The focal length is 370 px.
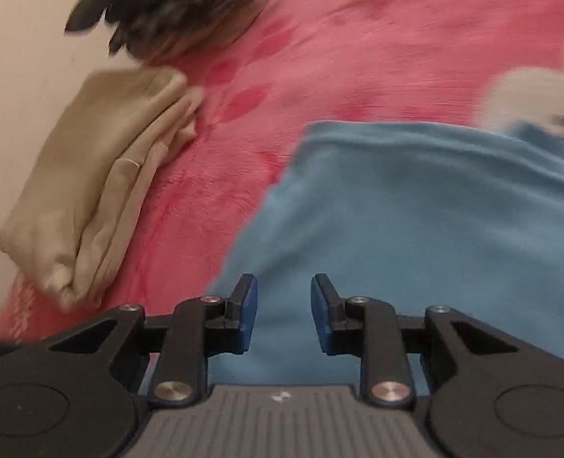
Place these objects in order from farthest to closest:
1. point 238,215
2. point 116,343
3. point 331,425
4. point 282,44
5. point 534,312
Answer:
point 282,44 > point 238,215 > point 534,312 > point 116,343 > point 331,425

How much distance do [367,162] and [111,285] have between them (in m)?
0.23

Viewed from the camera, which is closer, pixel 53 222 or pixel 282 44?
pixel 53 222

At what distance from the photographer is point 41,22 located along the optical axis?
0.94 m

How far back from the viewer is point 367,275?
0.605ft

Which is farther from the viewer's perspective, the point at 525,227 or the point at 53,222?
the point at 53,222

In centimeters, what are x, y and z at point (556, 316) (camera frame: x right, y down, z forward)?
(11.9, 3.9, 12.5)

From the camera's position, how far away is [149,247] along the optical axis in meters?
0.29

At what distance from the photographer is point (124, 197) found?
0.31m

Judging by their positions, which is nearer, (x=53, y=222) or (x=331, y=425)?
(x=331, y=425)

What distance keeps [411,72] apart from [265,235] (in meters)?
0.17

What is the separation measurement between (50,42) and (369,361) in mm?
1421

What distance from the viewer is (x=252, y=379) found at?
0.596 ft

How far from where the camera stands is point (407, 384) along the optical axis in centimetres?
6.3

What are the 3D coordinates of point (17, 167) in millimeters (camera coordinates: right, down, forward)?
(-905, -200, 1013)

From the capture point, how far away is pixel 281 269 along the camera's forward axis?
8.31 inches

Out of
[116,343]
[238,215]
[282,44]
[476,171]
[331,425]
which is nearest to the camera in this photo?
[331,425]

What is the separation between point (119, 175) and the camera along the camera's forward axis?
303 millimetres

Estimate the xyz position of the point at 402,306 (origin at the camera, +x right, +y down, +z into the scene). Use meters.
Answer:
(0.057, 0.037, 0.166)

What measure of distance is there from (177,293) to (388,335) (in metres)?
0.19

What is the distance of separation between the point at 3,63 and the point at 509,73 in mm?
1364

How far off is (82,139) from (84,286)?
179 mm

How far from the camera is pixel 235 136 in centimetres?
31.4
